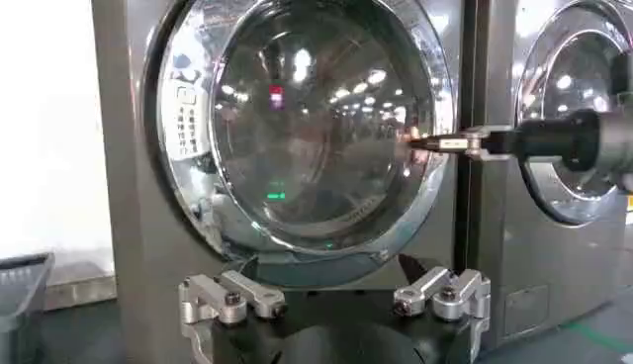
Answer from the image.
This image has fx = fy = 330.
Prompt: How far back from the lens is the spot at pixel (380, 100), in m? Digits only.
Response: 0.604

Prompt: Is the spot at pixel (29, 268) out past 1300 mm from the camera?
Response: No.

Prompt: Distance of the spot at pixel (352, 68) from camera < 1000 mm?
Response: Yes.

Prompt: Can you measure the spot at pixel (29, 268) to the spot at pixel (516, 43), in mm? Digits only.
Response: 1333

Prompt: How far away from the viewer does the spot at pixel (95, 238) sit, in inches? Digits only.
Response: 43.1

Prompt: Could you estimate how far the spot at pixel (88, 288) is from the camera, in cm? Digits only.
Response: 110.5

